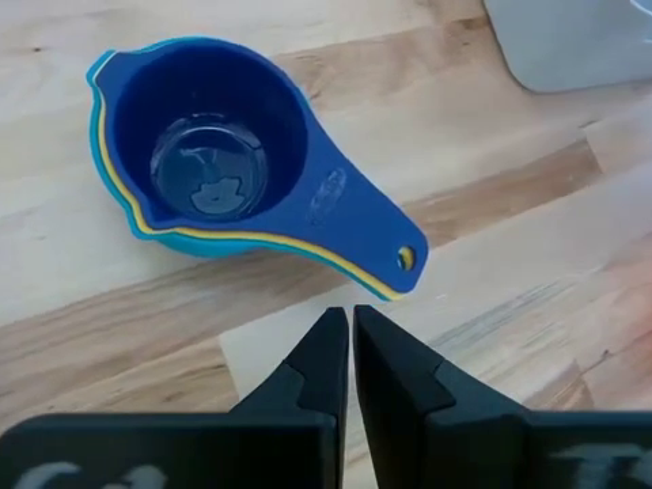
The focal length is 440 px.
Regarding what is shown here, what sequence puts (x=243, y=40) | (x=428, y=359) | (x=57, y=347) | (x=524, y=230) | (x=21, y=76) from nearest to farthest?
(x=428, y=359)
(x=57, y=347)
(x=21, y=76)
(x=243, y=40)
(x=524, y=230)

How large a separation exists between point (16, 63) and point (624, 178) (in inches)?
15.60

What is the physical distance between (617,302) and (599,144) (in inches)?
4.67

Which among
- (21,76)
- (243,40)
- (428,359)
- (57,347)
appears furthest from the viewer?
(243,40)

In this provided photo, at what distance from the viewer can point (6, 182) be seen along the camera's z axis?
0.196 meters

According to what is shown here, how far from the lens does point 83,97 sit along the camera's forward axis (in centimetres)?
21.8

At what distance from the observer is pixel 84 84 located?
22.0 centimetres

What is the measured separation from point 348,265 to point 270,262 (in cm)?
6.2

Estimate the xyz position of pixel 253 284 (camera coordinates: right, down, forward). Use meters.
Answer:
(-0.037, 0.020, 0.223)

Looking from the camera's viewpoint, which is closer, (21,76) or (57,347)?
(57,347)

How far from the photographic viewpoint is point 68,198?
8.02 inches

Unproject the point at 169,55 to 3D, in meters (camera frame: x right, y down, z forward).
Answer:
(-0.061, -0.074, 0.169)

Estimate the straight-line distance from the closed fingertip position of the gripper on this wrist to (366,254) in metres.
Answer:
0.075

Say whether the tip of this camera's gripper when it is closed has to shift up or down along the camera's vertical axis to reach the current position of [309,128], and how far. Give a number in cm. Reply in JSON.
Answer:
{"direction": "up", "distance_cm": 6.7}

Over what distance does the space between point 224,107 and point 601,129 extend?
0.289 meters

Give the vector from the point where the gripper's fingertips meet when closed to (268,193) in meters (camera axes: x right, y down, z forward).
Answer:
(-0.032, -0.043, 0.088)

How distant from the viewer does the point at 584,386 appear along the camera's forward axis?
0.899 feet

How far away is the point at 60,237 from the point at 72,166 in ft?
0.118

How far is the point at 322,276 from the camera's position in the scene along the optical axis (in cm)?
23.6

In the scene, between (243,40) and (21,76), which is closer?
(21,76)

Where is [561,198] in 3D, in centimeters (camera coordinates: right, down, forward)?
(16.1, -3.1, 30.8)

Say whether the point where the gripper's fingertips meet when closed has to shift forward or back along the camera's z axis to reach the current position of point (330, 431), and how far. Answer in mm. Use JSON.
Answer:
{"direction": "back", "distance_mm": 72}

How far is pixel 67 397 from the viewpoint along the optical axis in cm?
18.3

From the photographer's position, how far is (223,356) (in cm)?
20.9

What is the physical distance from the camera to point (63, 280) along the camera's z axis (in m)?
0.194

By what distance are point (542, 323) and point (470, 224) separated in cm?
7.5
